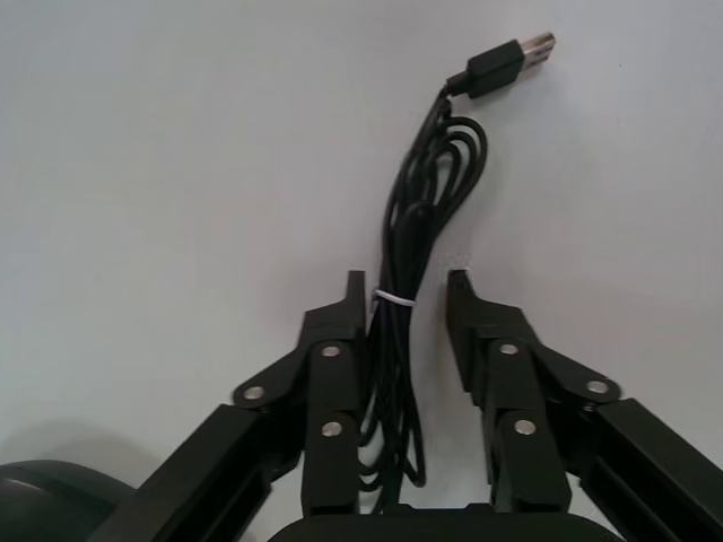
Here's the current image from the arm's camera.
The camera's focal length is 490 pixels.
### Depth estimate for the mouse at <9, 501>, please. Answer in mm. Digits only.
175

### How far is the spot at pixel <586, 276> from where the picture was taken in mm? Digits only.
157

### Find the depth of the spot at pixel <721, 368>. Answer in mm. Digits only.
150

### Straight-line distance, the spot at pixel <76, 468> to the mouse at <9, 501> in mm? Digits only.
22

